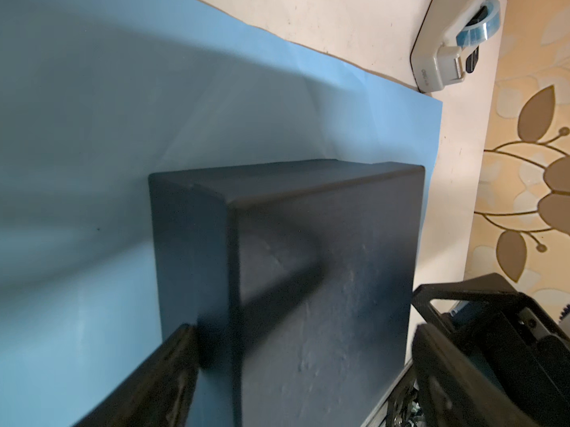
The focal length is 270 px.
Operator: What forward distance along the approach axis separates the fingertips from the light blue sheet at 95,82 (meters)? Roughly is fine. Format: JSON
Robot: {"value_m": 0.05}
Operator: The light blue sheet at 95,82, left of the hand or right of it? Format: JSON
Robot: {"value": "left"}
